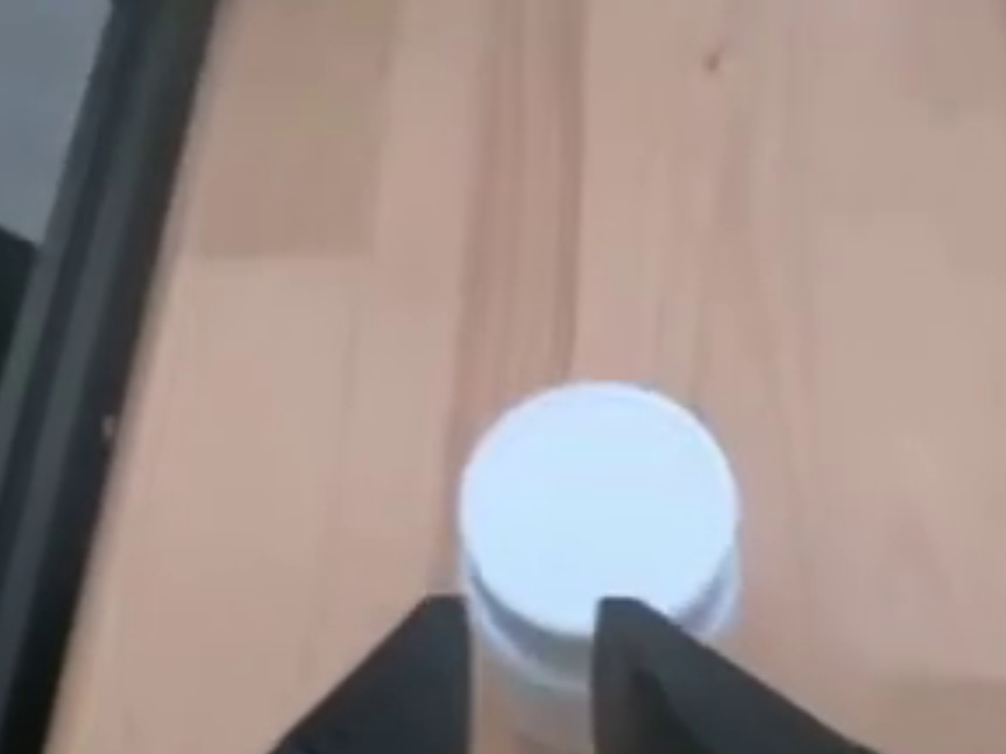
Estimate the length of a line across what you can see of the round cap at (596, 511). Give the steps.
Real size: about 3.5 cm
Edges: (459, 511), (738, 511)
Size in the image = 738 - 459 = 279 px
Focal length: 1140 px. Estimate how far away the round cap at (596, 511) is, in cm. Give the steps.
Depth = focal length * real size / size in the image = 1140 * 3.5 / 279 = 14.3 cm
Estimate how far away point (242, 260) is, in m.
0.263
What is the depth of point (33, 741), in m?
0.218
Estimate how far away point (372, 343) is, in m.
0.247
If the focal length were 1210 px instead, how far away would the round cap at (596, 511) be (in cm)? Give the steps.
Depth = focal length * real size / size in the image = 1210 * 3.5 / 279 = 15.2 cm
